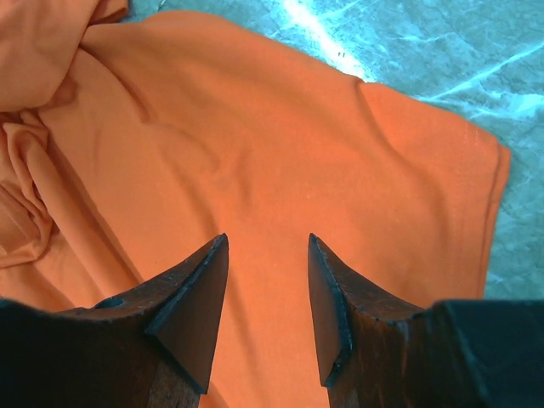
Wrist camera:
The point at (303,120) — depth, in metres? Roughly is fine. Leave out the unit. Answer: 0.23
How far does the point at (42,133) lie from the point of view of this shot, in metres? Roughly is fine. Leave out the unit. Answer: 0.30
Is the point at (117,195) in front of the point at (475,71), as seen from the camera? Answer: no
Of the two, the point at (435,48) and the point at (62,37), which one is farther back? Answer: point at (62,37)
